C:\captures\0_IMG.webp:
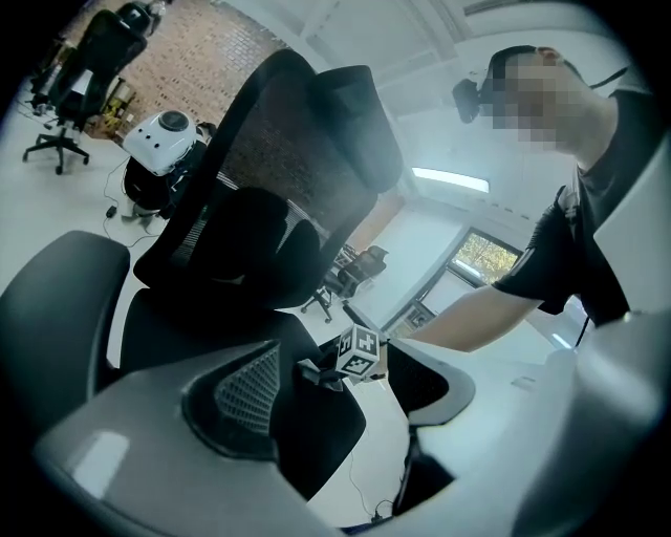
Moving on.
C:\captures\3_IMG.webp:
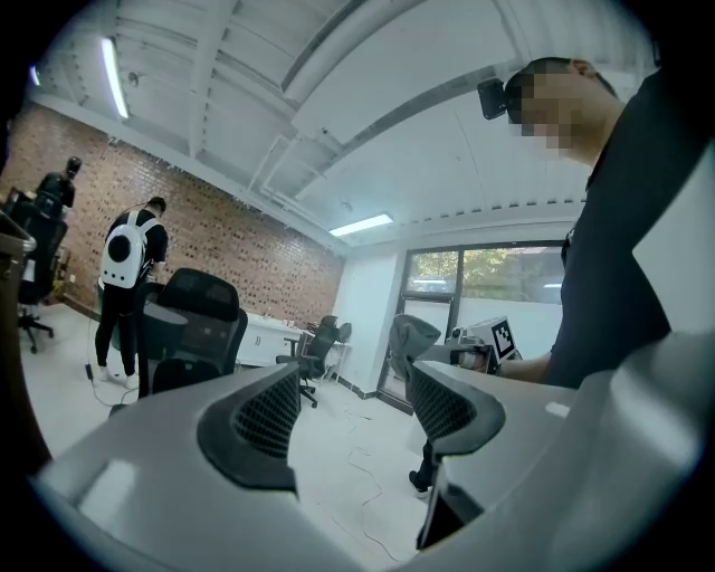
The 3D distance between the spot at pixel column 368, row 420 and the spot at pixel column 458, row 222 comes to 2.91 m.
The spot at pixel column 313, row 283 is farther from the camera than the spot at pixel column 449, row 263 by 0.65 m.
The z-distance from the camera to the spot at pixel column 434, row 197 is 1.91 m.
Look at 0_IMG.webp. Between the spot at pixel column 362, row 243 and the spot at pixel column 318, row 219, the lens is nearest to the spot at pixel column 318, row 219.
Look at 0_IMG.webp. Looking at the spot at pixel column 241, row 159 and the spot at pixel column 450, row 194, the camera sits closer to the spot at pixel column 241, row 159.
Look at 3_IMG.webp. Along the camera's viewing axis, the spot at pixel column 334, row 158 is 1.71 m out.
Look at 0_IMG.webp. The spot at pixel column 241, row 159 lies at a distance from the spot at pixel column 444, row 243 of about 2.77 m.
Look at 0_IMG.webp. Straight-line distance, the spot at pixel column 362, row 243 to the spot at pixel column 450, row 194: 1.88 m.
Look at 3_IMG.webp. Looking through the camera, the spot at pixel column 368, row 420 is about 1.75 m away.
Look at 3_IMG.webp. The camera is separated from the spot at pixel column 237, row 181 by 2.05 m.
